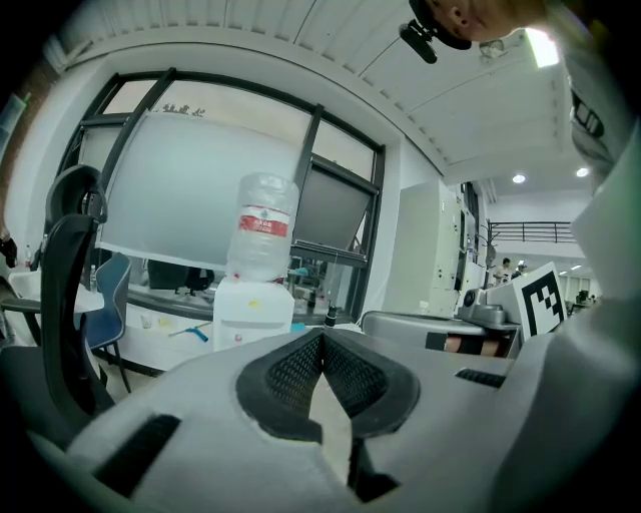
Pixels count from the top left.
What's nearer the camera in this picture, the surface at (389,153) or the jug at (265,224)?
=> the jug at (265,224)
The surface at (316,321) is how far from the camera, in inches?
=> 54.6 in
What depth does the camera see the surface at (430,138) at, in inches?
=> 60.3 in
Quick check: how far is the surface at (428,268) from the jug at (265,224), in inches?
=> 45.3 in
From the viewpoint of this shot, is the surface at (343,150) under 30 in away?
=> no
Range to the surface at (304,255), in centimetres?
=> 127.7 cm
